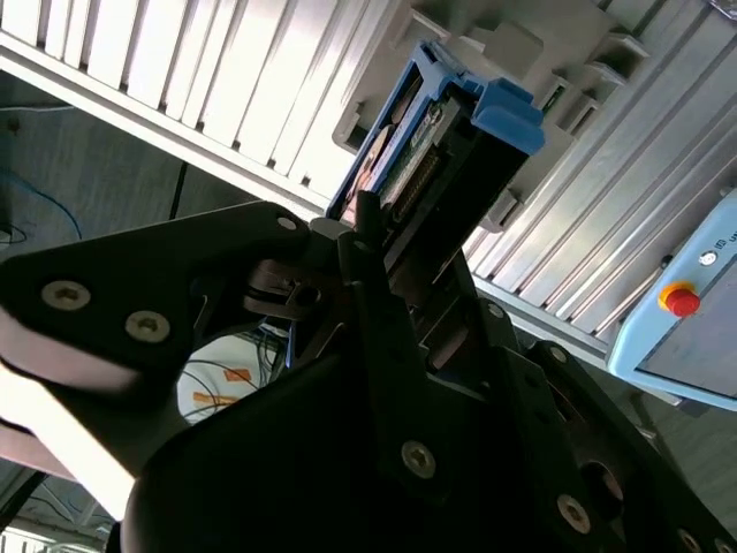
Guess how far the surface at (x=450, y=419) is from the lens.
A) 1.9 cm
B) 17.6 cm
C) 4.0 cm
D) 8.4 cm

D

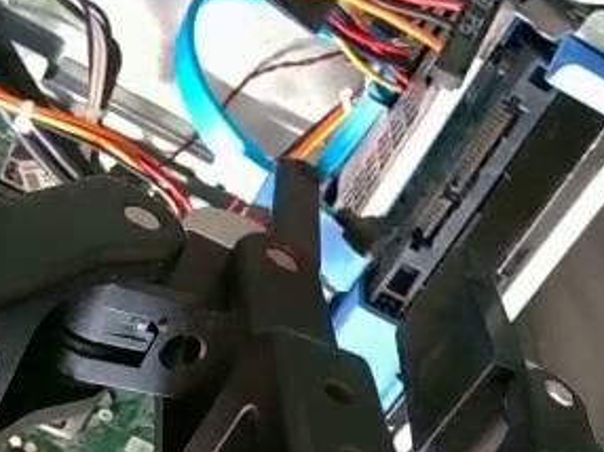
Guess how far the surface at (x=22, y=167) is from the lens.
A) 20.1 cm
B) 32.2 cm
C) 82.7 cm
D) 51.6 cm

B

